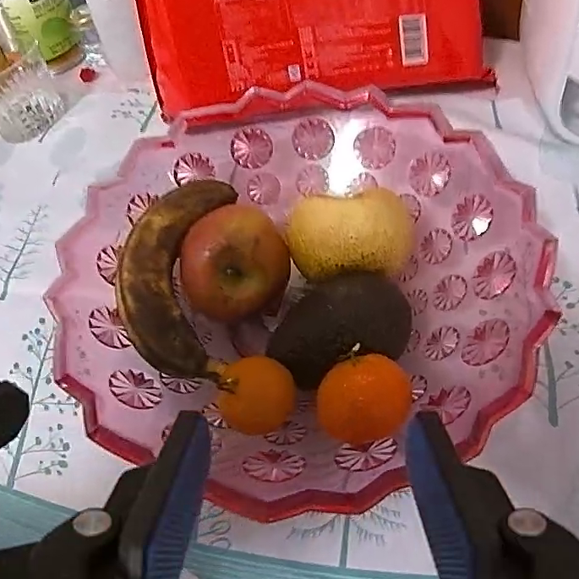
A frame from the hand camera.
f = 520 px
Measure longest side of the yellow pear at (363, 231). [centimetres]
about 7.1cm
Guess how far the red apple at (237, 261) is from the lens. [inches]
about 10.9in
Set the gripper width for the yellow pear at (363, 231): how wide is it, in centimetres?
about 4.1cm
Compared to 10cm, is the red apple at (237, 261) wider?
no
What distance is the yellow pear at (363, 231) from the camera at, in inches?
about 10.8in
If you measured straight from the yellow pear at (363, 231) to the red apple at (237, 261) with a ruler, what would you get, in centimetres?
about 7.0cm
